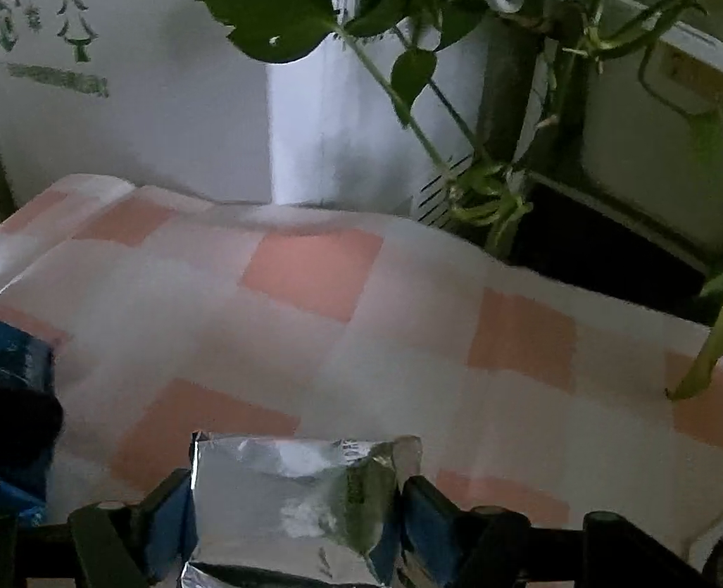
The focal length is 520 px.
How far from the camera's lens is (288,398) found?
0.199 m

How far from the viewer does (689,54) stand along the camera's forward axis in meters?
0.152

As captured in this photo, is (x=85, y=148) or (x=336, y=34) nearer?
(x=336, y=34)

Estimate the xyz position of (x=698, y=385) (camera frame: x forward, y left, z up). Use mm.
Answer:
(199, -154, -35)

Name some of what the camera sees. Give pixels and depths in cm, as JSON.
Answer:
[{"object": "silver foil snack packet", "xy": [293, 508], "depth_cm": 12.2}, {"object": "checked cloth", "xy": [315, 304], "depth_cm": 23.6}]

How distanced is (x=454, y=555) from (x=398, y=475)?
0.041 metres

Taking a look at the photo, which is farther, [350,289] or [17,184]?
[17,184]

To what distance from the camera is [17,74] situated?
1.282 feet

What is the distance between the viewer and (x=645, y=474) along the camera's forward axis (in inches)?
7.42

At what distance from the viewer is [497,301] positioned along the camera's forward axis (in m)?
0.258

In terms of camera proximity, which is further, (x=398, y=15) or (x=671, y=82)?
(x=671, y=82)

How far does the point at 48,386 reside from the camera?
0.477 ft

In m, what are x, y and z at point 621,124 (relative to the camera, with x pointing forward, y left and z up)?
(0.418, -0.238, 0.159)

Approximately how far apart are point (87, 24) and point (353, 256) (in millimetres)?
245

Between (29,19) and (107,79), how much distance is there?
12.6 cm

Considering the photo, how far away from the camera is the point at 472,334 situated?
0.782 ft

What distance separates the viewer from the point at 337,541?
0.117 metres

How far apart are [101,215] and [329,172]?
0.141 m
